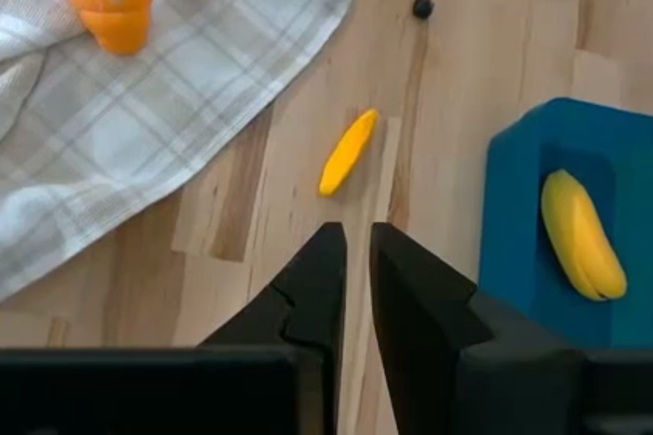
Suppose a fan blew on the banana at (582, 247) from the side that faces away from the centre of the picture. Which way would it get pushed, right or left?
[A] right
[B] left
B
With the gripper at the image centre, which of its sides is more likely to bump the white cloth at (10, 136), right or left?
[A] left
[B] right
A
